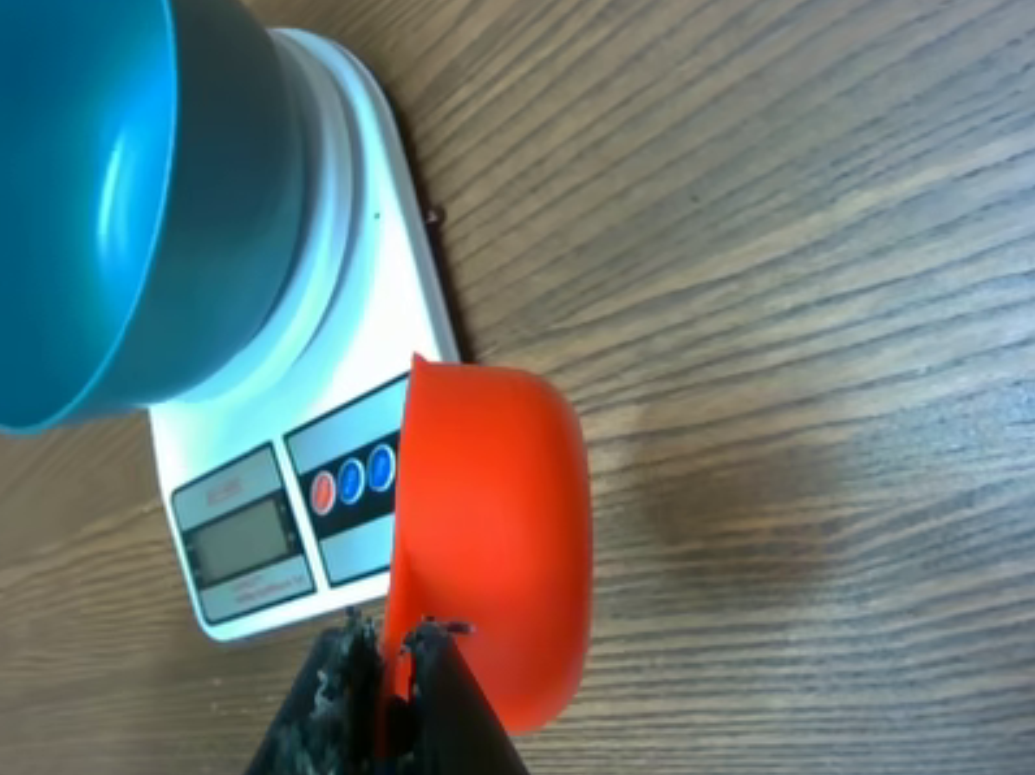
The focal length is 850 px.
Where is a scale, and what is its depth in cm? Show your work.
Location: (274, 438)
Endpoints: (226, 639), (390, 110)
Size in pixels = sqrt((390 - 226)^2 + (639 - 110)^2) = 554 px
True size ≈ 20.5 cm
Distance from the camera = focal length * true size / size in pixels = 850 * 20.5 / 554 = 31.5 cm
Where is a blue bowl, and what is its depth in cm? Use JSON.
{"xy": [118, 188], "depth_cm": 33.9}
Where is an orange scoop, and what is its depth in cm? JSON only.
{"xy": [495, 466], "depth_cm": 12.4}
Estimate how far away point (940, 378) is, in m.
0.189
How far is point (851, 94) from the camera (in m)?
0.205
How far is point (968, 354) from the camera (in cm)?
18.5
